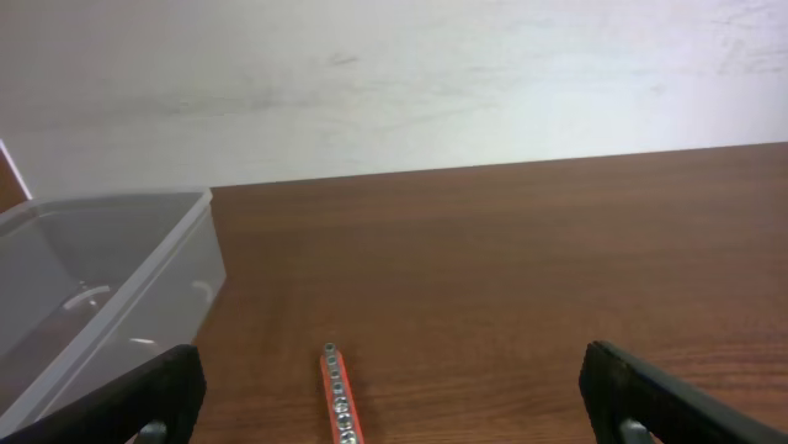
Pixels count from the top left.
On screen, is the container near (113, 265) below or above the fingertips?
The container near (113, 265) appears above the fingertips in the frame.

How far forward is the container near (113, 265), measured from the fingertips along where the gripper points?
Close to 27.9 cm.

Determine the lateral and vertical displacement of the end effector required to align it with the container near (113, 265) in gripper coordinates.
You'd move 29.3 cm left and 14.9 cm down.

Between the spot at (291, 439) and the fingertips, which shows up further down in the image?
In the image, the spot at (291, 439) appears further down.

